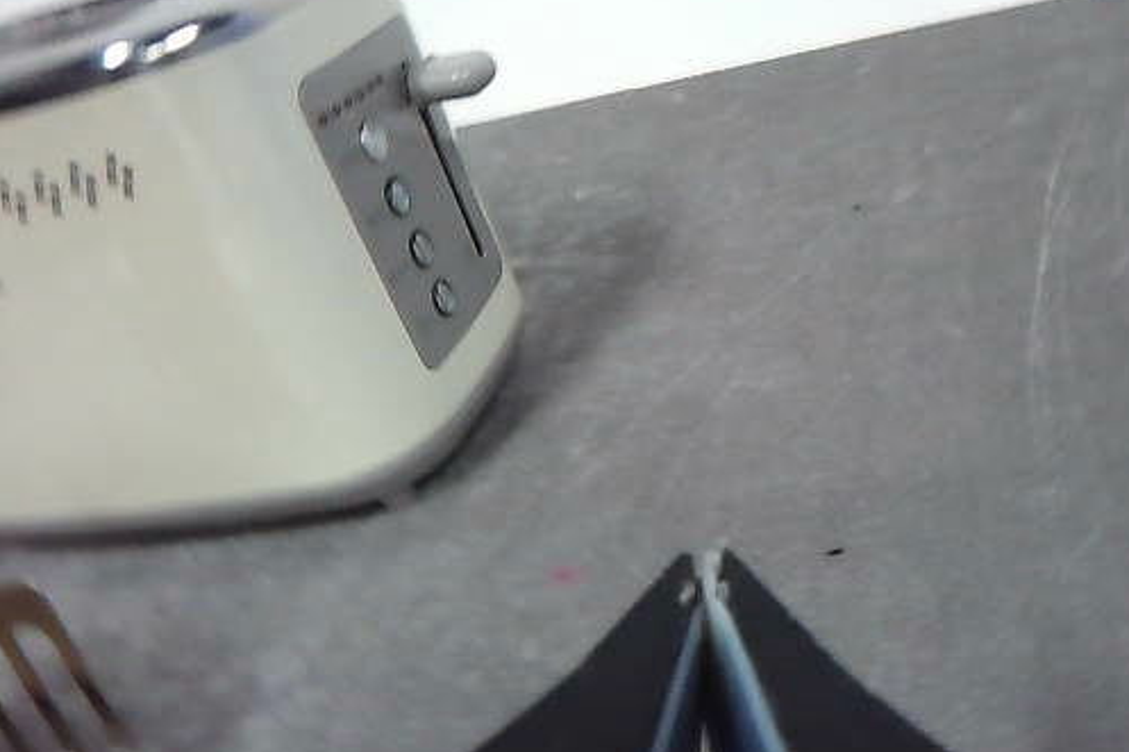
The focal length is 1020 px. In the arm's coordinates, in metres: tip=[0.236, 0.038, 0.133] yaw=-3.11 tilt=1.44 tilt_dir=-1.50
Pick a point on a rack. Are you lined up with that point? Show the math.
Rack: at (32, 689)
Spot straight below the gripper: below the image
Error right in the image ~ -0.238 m
Error up in the image ~ 0.137 m
Image right, in the arm's axes = (cos(yaw), sin(yaw)) = (cos(-3.11), sin(-3.11)) = (-1.000, -0.032)
Image up, in the arm's axes = (-sin(yaw), cos(yaw)) = (0.032, -1.000)
Move = error right * image right + error up * image up = -0.238 * (-1.000, -0.032) + 0.137 * (0.032, -1.000) = (0.242, -0.129) m
Goal = tip + move = (0.236, 0.038) + (0.242, -0.129) = (0.478, -0.091) m
Length of the move = sqrt(0.242**2 + (-0.129)**2) = 0.274 m
Lined up (within 0.02 m)? 0.274 >= 0.02, so no
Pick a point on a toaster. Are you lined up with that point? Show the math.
Toaster: at (191, 269)
Spot straight below the gripper: below the image
Error right in the image ~ -0.169 m
Error up in the image ~ 0.209 m
Image right, in the arm's axes = (cos(yaw), sin(yaw)) = (cos(-3.11), sin(-3.11)) = (-1.000, -0.032)
Image up, in the arm's axes = (-sin(yaw), cos(yaw)) = (0.032, -1.000)
Move = error right * image right + error up * image up = -0.169 * (-1.000, -0.032) + 0.209 * (0.032, -1.000) = (0.176, -0.204) m
Goal = tip + move = (0.236, 0.038) + (0.176, -0.204) = (0.412, -0.166) m
Length of the move = sqrt(0.176**2 + (-0.204)**2) = 0.269 m
Lined up (within 0.02 m)? 0.269 >= 0.02, so no
